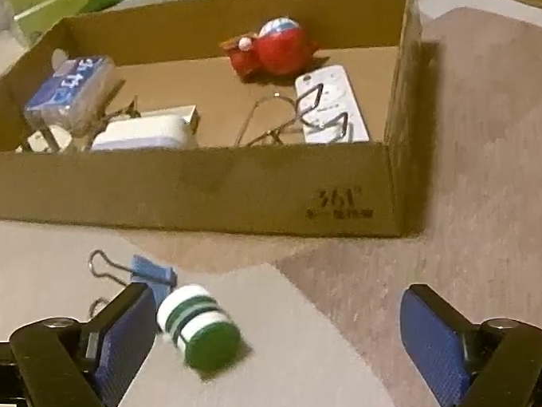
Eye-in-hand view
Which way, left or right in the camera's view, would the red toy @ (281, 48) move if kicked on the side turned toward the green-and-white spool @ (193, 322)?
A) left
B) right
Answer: B
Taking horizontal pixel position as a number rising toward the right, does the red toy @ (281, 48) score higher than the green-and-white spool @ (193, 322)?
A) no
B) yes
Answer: B
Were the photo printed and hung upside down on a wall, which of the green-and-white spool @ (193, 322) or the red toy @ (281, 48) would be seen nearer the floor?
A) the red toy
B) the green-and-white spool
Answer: A
